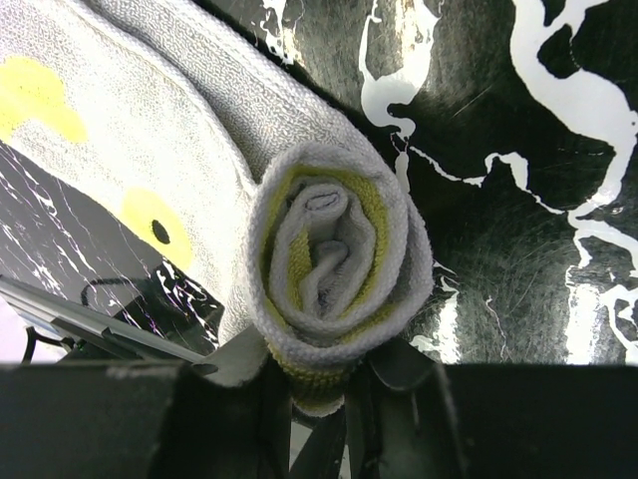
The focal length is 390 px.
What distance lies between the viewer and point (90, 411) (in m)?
0.03

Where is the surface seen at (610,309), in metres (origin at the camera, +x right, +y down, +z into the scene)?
(0.082, 0.019, 0.110)

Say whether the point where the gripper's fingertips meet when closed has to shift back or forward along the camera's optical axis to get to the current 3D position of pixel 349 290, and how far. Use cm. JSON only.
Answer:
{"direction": "back", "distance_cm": 4.9}

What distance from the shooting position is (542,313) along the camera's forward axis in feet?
0.40

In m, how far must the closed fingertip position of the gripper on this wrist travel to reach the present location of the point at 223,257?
0.06

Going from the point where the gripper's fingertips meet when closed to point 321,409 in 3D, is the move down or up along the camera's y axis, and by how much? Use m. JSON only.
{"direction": "down", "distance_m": 0.028}

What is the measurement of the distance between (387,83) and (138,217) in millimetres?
156

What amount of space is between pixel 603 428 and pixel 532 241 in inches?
3.50

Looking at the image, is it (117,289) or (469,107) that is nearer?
(469,107)

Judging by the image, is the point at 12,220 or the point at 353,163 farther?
the point at 12,220

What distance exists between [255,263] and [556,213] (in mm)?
79

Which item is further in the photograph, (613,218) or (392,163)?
(392,163)

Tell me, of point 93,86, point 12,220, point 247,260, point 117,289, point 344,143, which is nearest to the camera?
point 247,260

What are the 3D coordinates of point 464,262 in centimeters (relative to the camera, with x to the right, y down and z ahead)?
(4.6, 0.6, 12.6)

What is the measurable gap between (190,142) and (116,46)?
0.134 feet

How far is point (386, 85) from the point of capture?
10.5 centimetres

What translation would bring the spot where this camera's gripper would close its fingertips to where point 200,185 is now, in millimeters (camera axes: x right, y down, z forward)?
(-49, -44, 14)

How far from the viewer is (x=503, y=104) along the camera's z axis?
9.3 centimetres

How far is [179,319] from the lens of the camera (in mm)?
286

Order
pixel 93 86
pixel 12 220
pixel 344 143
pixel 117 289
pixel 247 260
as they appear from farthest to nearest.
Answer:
1. pixel 12 220
2. pixel 117 289
3. pixel 93 86
4. pixel 344 143
5. pixel 247 260

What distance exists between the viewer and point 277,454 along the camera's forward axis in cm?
9.5

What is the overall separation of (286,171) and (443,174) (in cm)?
4.5

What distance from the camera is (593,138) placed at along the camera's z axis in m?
0.09

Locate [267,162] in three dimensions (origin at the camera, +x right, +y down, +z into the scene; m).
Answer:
(-0.019, -0.029, 0.137)

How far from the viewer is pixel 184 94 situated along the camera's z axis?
5.40 inches

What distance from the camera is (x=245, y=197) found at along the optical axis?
0.500 feet

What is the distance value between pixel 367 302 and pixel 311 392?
0.097 ft
